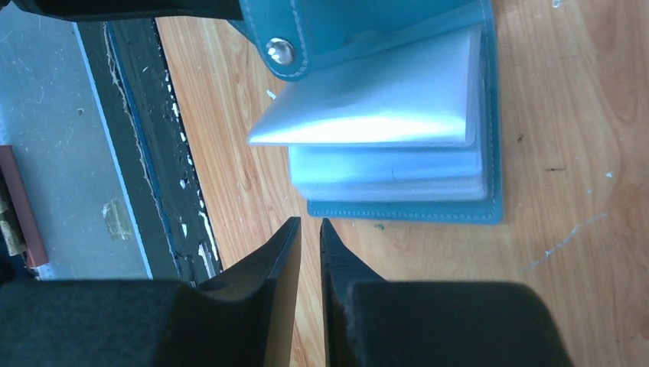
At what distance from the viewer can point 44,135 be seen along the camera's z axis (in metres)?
0.442

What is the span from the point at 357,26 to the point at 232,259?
20.3 centimetres

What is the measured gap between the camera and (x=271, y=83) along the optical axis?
0.211 metres

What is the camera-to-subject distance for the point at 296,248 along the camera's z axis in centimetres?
12.8

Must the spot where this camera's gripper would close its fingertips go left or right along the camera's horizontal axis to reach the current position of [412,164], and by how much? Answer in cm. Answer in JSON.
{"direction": "right", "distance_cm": 4.4}

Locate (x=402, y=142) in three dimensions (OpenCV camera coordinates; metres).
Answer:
(0.029, -0.014, 0.120)

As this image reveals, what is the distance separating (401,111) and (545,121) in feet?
0.212

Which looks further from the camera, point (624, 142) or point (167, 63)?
point (167, 63)

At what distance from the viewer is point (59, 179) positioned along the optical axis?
1.455 ft

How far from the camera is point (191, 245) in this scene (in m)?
0.301

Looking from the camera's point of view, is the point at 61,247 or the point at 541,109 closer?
the point at 541,109

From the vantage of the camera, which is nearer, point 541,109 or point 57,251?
point 541,109

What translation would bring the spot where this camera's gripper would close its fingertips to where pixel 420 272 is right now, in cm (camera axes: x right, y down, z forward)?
(6.0, 3.0, 3.1)

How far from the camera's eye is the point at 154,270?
13.53 inches

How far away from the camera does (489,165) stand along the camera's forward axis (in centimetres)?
13.6

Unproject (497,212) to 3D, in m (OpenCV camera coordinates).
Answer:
(0.078, 0.014, 0.146)

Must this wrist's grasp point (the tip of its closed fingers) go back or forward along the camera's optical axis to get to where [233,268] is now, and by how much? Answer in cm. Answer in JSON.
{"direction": "back", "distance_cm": 6.0}

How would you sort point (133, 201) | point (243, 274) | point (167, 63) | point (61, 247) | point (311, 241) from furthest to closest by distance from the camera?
point (61, 247) > point (133, 201) > point (167, 63) > point (311, 241) > point (243, 274)

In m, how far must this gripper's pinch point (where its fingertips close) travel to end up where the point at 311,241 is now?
0.073

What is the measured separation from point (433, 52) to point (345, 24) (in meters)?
0.040

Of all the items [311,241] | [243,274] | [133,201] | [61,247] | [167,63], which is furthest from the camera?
[61,247]

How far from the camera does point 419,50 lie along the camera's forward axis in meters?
0.139

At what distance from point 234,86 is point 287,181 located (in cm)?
7.7

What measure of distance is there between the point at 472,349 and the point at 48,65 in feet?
1.689

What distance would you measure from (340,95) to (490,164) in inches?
2.71

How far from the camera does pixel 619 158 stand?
0.407ft

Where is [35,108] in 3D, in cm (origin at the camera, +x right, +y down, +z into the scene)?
(-38.4, -9.8, 43.8)
